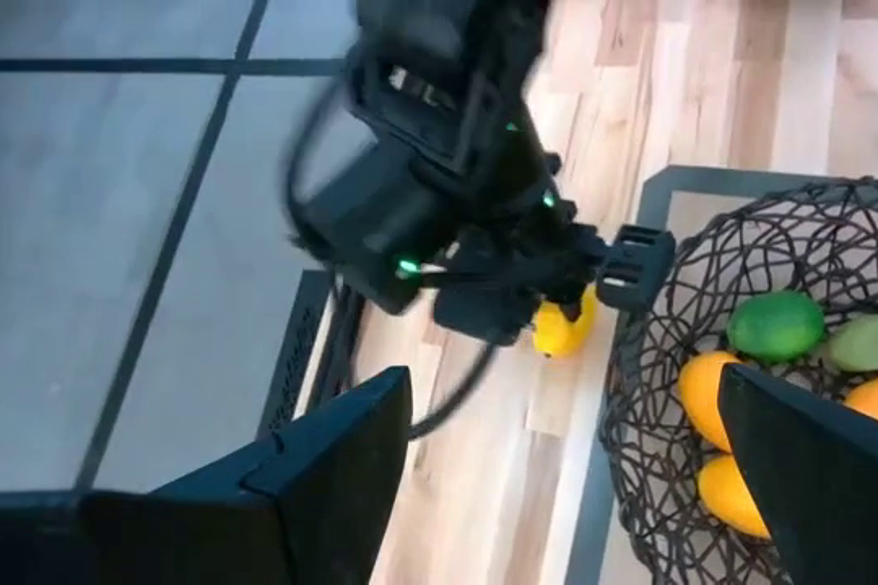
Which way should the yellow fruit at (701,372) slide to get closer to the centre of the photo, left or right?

left

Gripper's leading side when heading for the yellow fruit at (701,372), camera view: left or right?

right

